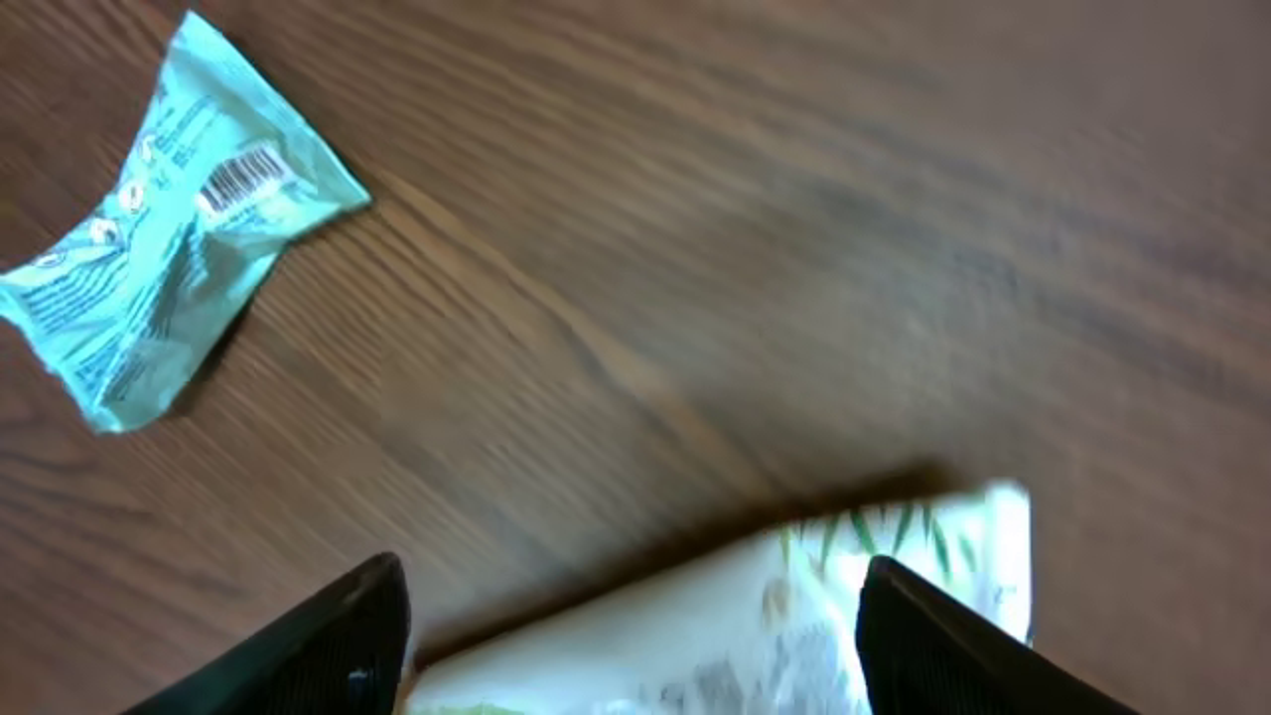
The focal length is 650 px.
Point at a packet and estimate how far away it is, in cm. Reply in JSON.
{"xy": [126, 300], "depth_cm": 20.8}
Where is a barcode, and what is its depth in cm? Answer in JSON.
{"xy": [249, 177], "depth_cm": 20.2}
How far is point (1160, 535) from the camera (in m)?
0.186
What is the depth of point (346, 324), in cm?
23.1
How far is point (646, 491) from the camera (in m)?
0.213
